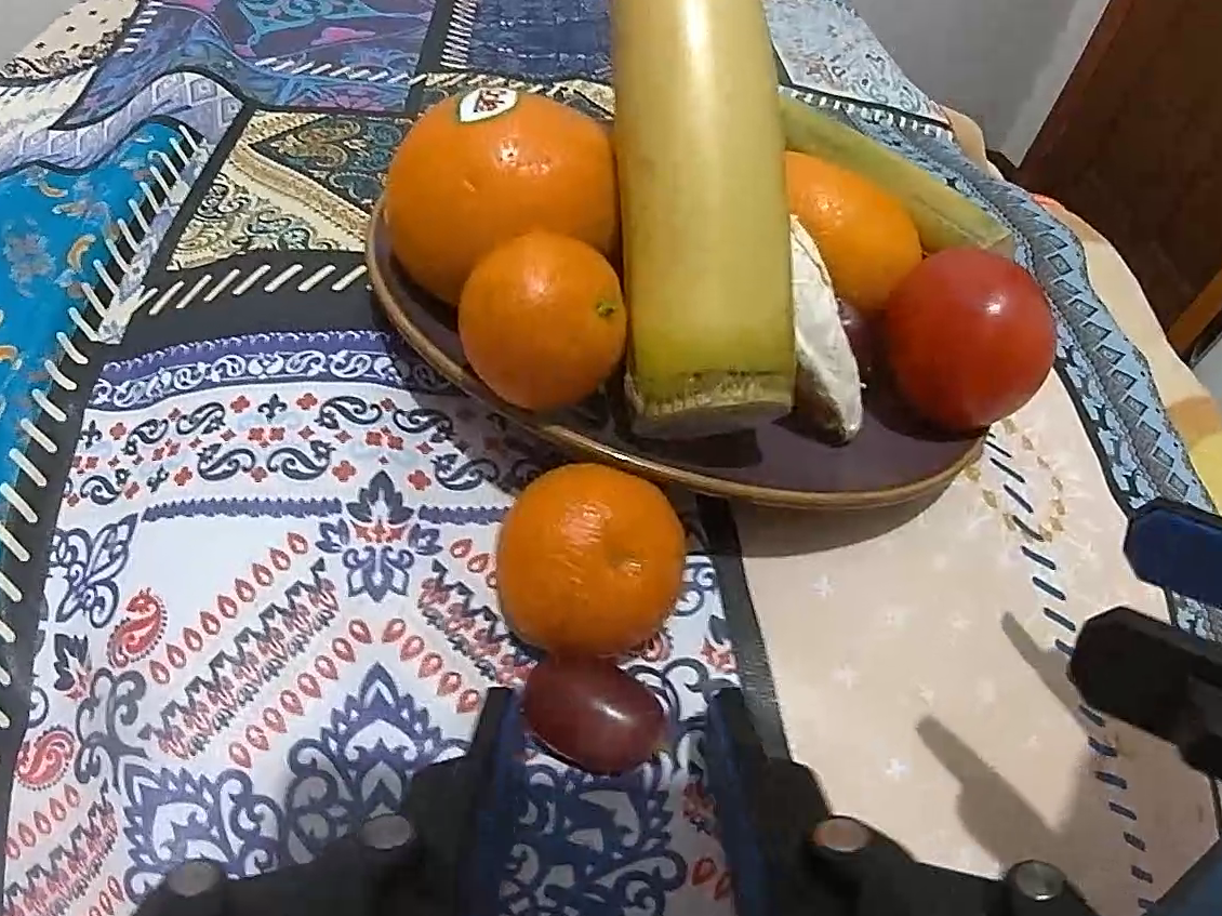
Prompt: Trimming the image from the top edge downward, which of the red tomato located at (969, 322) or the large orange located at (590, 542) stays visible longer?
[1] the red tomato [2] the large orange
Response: 2

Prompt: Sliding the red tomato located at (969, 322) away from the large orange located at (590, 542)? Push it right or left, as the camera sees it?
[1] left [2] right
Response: 2

